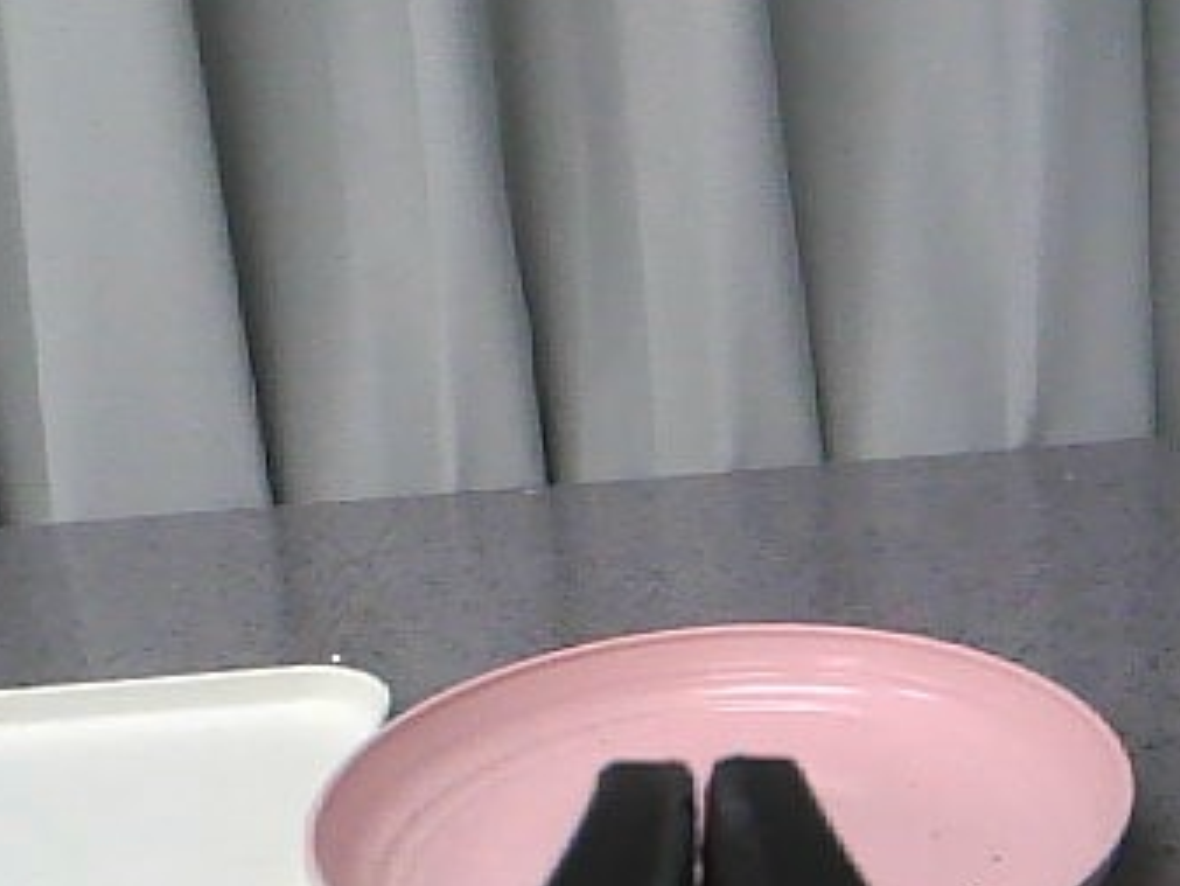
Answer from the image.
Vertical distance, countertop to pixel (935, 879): 0 millimetres
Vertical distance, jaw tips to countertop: 152 millimetres
